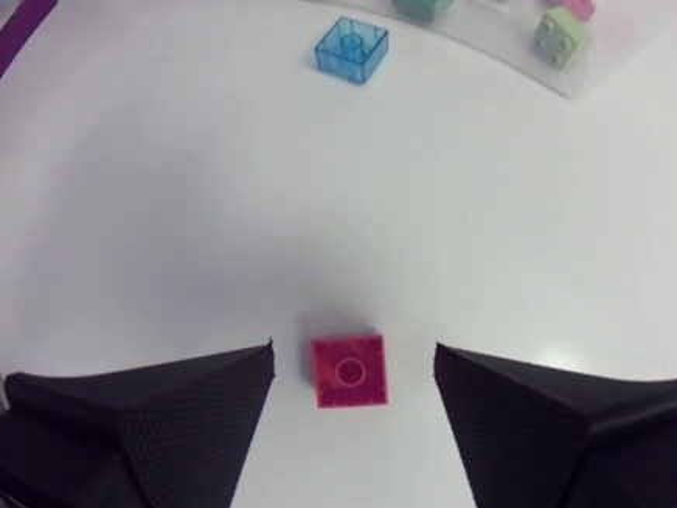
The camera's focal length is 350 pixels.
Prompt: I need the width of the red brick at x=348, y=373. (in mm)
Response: Best guess: 31 millimetres.

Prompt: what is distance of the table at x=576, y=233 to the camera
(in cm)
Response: Roughly 17.3 centimetres from the viewpoint.

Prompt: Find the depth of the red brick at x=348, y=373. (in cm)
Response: That's 15.2 centimetres.

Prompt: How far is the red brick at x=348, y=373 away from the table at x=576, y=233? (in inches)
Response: Roughly 5.7 inches in a straight line.

